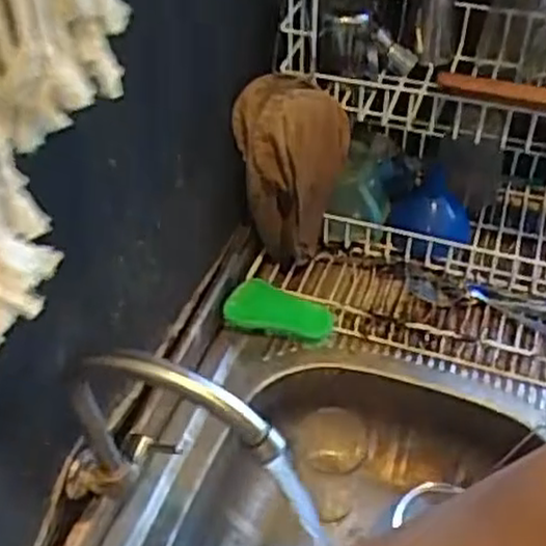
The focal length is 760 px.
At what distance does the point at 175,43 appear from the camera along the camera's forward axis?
0.99 metres

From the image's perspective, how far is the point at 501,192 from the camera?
1.04 meters

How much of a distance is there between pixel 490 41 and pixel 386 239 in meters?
0.26

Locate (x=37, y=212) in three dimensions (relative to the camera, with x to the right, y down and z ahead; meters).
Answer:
(-0.120, -0.031, 0.389)

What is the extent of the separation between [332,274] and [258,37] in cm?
33.0

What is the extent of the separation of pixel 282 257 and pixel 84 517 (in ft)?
1.32

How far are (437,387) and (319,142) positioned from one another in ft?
0.98

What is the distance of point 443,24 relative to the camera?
89.4cm

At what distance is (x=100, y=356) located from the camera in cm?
48.7

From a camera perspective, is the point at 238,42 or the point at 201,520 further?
the point at 238,42

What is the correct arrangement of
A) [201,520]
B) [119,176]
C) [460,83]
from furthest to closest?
1. [201,520]
2. [460,83]
3. [119,176]

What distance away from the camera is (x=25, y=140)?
381 mm

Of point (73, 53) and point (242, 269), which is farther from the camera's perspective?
point (242, 269)

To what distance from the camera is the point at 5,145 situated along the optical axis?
363mm

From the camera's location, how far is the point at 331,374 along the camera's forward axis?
854 mm

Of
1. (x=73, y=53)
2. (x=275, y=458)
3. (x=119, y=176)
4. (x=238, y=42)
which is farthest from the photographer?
(x=238, y=42)

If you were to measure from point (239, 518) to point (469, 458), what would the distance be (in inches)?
10.46

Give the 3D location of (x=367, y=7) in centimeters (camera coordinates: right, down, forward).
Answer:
(10.7, -30.0, 85.4)

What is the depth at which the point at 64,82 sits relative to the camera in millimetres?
361

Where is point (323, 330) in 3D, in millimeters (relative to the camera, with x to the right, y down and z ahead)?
(58, 66, 874)

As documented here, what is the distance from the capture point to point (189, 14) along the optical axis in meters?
0.93

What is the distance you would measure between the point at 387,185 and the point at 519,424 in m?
0.34
